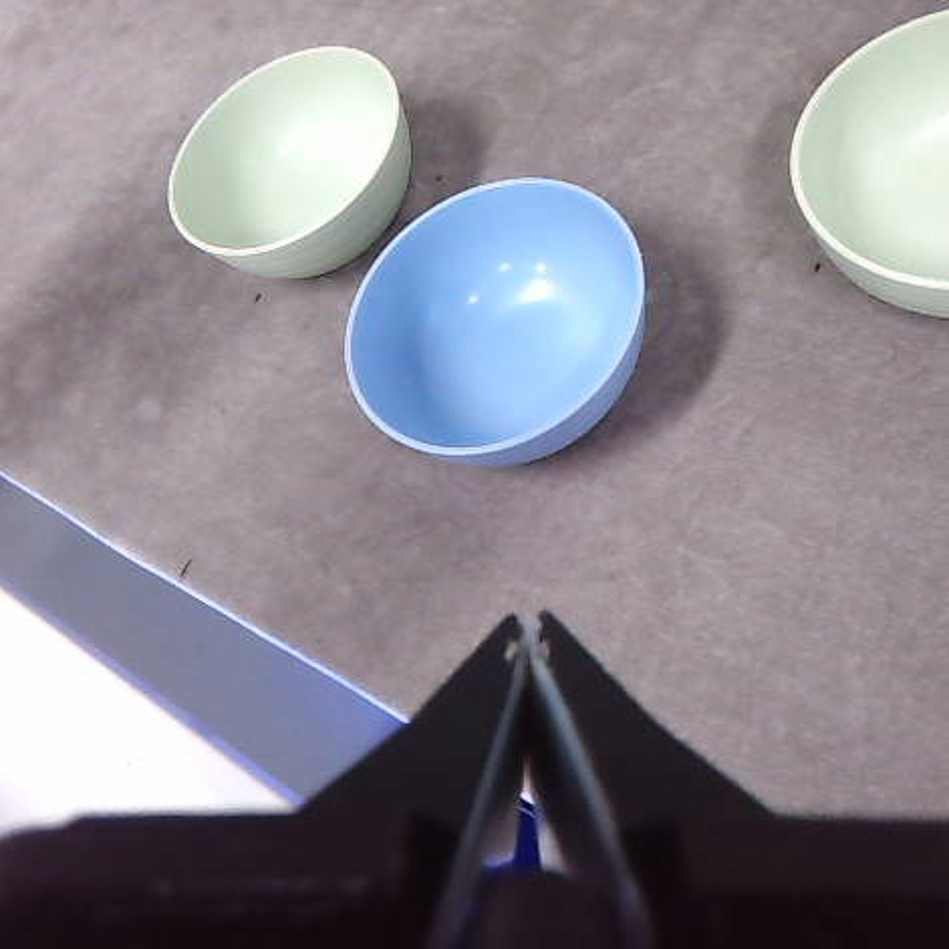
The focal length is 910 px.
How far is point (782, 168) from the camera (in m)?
0.431
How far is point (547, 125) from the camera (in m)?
0.494
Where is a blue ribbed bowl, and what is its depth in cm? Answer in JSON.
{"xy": [498, 315], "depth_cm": 44.1}
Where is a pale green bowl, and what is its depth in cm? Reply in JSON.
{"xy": [295, 162], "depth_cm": 52.6}
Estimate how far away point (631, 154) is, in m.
0.466
